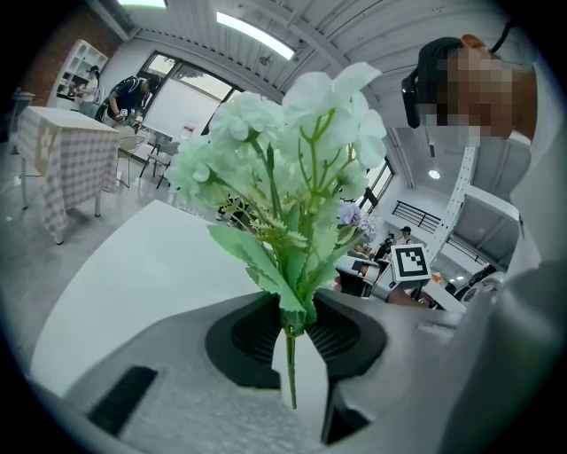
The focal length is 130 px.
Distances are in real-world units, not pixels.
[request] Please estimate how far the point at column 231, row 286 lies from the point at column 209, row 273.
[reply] 0.057 metres
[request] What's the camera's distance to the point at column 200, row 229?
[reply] 0.377 metres
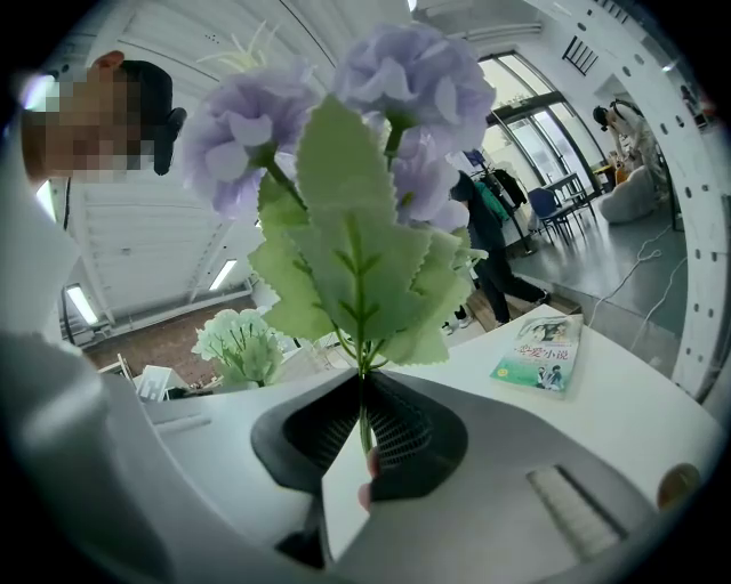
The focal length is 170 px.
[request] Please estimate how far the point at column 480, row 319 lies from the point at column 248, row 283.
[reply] 5.091 metres
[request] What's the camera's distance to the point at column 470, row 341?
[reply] 0.440 metres
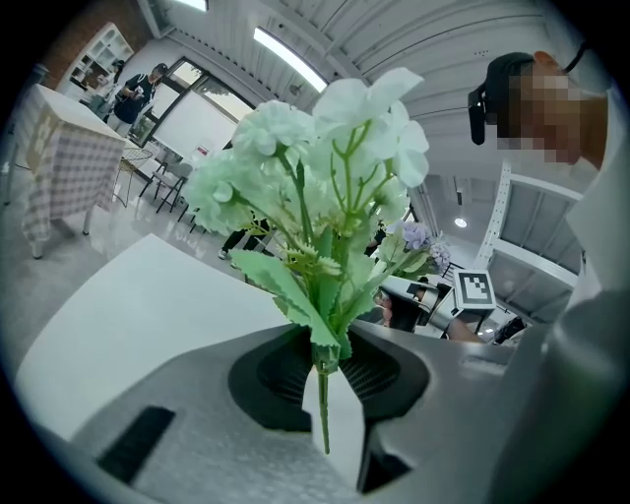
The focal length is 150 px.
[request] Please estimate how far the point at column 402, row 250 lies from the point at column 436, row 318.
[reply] 0.134 metres
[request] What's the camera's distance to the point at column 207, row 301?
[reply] 0.278 metres
